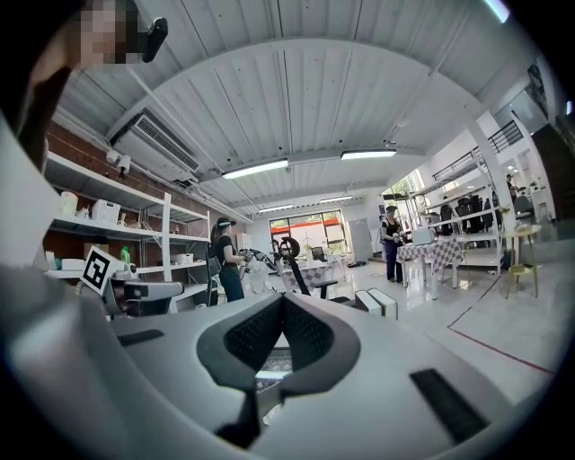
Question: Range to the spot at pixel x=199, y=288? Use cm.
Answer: The spot at pixel x=199, y=288 sits about 193.8 centimeters away.

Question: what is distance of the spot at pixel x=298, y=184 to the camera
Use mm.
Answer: It's about 3830 millimeters away.

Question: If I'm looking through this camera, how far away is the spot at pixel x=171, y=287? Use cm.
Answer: About 18.4 centimeters from the camera.

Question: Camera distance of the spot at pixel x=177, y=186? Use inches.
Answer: 85.7 inches, roughly.

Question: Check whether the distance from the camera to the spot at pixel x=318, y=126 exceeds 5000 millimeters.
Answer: Nope

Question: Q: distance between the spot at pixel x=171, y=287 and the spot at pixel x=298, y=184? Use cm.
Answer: 392.4 centimeters

